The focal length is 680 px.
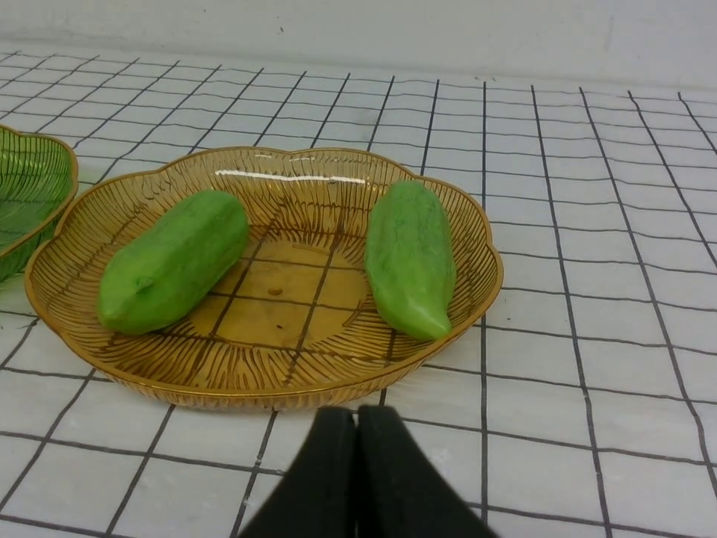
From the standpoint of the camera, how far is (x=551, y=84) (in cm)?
74.4

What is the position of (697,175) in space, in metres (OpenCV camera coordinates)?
(0.273, -0.075, 0.561)

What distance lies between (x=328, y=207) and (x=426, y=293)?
0.154 meters

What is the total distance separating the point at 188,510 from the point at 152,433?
4.8cm

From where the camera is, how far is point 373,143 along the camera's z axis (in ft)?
1.966

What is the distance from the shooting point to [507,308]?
1.307 feet

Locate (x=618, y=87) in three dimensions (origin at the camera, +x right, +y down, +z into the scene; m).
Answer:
(0.276, -0.193, 0.738)

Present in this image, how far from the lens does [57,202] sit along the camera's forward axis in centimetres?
44.1

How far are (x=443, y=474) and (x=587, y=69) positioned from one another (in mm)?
579

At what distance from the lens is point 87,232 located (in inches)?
16.13

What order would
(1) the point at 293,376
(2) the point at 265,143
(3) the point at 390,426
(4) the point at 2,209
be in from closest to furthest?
(3) the point at 390,426
(1) the point at 293,376
(4) the point at 2,209
(2) the point at 265,143

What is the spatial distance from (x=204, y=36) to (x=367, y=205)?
42.6cm

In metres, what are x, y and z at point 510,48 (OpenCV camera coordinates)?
(0.163, -0.237, 0.741)

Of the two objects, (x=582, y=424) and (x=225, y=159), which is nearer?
(x=582, y=424)

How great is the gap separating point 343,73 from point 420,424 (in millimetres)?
531

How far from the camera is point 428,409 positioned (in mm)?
325

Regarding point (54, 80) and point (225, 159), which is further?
point (54, 80)

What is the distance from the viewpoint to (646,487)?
29.3 cm

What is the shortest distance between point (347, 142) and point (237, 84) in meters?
0.187

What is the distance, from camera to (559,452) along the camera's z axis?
307mm

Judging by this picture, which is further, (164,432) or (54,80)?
(54,80)

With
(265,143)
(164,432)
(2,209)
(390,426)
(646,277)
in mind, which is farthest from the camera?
(265,143)

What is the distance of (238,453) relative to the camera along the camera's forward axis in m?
0.300
